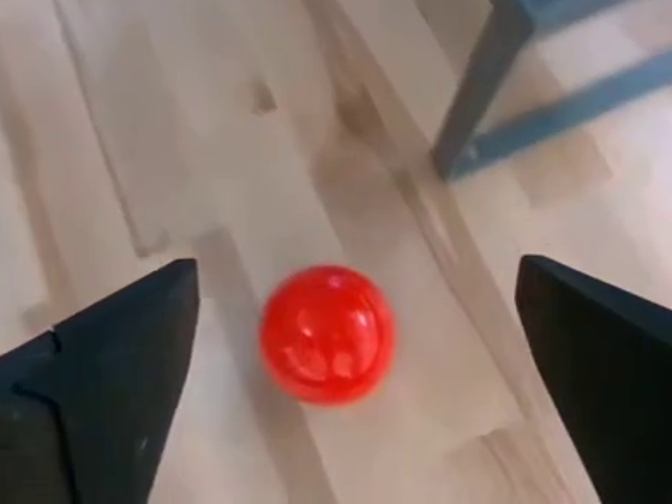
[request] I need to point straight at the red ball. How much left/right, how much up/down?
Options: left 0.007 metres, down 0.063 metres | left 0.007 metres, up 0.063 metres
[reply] left 0.007 metres, down 0.063 metres
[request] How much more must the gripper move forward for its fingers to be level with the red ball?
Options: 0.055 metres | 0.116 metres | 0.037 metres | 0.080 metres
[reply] 0.080 metres
